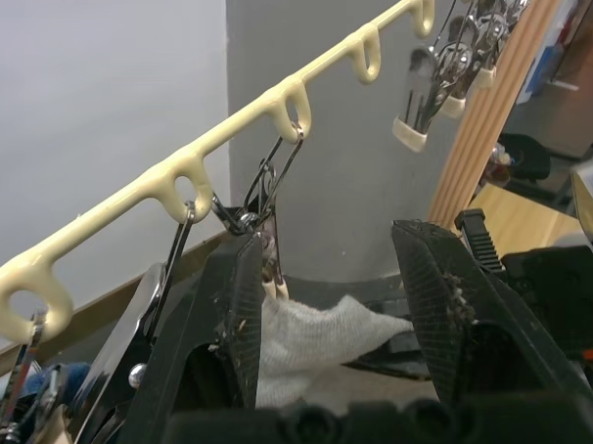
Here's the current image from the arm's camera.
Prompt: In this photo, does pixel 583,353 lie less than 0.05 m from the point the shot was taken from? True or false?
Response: False.

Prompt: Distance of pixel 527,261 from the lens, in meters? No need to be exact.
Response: ~0.15 m.

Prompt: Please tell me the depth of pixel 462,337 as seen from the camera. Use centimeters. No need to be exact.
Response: ~7 cm.

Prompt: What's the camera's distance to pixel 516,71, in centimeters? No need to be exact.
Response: ~40 cm.

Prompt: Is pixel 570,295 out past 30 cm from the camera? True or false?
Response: False.

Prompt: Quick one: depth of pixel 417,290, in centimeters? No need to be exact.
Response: ~9 cm.

